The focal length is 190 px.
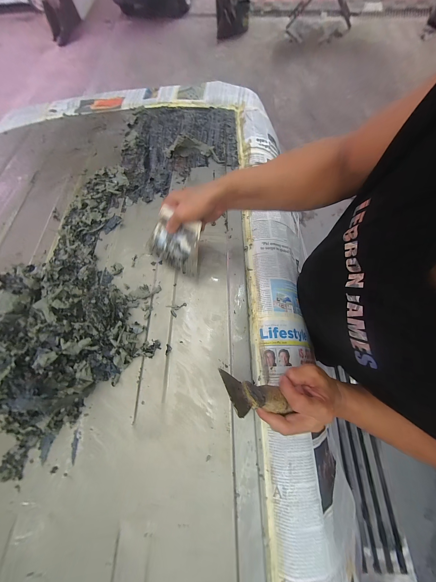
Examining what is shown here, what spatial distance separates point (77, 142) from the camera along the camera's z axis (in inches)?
24.94

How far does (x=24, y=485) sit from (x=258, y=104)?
44.18 inches

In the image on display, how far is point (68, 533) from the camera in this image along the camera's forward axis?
27.3 centimetres

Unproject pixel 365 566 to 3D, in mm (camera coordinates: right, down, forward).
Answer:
(623, 1168, 820)

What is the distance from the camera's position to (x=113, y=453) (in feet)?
0.991

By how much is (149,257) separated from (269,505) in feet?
1.558

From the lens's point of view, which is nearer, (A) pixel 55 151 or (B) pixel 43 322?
(B) pixel 43 322

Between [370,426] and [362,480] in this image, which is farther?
[362,480]

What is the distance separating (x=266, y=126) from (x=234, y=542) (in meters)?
0.974

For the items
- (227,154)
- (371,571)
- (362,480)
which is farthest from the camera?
(362,480)

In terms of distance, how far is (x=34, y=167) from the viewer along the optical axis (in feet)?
1.979

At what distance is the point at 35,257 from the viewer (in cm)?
45.6

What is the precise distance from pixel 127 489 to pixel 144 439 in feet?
0.212

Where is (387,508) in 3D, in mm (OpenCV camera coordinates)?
(818, 1049, 933)

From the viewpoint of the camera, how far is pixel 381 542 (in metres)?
0.868

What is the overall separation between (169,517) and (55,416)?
22.4 cm

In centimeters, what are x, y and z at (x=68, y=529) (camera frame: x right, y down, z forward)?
(-21.2, 33.7, 27.4)

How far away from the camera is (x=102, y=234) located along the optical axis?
0.463m

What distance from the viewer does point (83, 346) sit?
321 millimetres

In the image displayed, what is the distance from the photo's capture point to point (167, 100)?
709 mm

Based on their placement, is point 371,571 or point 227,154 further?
point 371,571

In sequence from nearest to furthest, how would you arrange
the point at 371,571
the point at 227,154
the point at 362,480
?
the point at 227,154 → the point at 371,571 → the point at 362,480

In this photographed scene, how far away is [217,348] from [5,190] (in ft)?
2.555
